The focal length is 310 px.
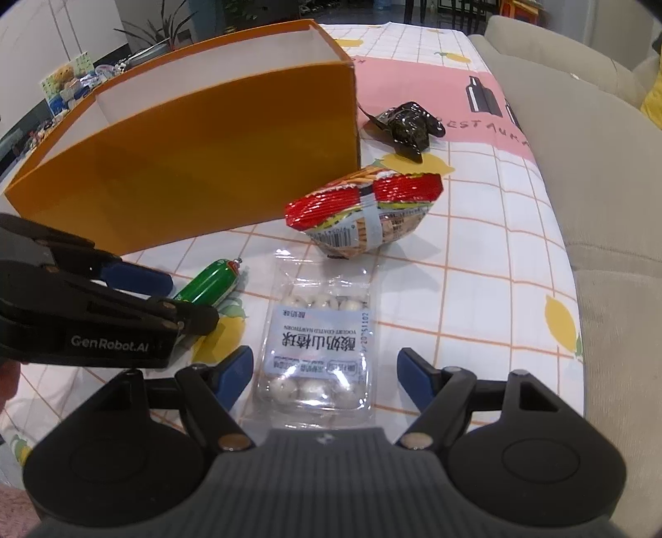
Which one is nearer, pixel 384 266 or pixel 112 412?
pixel 112 412

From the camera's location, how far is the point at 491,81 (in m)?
0.387

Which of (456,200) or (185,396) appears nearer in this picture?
(185,396)

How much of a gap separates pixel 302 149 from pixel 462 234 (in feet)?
0.422

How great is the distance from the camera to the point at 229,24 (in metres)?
2.106

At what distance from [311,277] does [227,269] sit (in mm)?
55

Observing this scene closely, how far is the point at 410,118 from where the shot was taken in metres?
0.263

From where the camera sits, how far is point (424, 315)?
18.1cm

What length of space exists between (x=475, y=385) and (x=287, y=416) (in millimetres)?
106

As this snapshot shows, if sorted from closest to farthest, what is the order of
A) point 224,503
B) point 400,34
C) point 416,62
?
point 224,503 → point 416,62 → point 400,34

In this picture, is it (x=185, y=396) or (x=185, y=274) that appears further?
(x=185, y=274)

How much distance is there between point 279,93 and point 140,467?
179 millimetres

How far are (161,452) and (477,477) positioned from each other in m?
0.060

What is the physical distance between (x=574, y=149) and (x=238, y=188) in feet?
1.359

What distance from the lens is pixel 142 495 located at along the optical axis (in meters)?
0.036

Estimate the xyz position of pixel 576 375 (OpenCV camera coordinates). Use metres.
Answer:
(0.163, 0.062, 0.146)

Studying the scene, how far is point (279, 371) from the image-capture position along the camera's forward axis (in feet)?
0.505

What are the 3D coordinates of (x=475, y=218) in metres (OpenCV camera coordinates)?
(0.116, -0.048, 0.219)

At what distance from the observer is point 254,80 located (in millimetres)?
143

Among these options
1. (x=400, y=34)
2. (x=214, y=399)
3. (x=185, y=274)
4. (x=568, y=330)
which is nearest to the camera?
(x=214, y=399)

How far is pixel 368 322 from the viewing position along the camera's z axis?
0.164 metres

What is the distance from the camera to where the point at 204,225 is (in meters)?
0.228

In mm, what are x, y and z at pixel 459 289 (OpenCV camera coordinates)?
(86, 6, 188)
